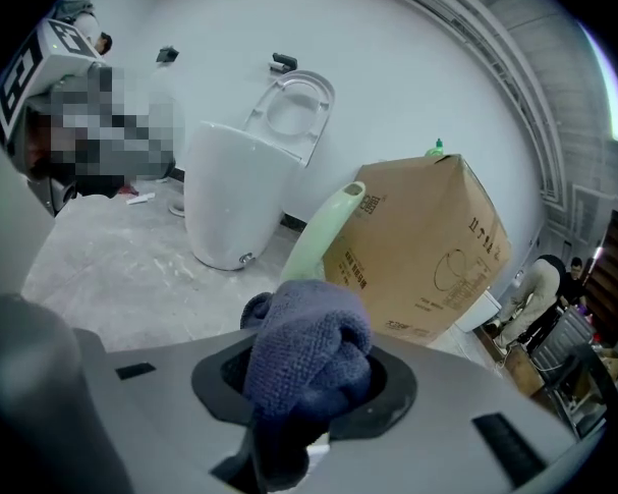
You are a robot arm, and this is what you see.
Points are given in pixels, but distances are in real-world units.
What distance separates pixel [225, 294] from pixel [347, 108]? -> 122 centimeters.
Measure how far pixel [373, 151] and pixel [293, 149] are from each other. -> 59 centimeters.
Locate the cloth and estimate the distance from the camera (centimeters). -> [305, 343], 6 centimeters
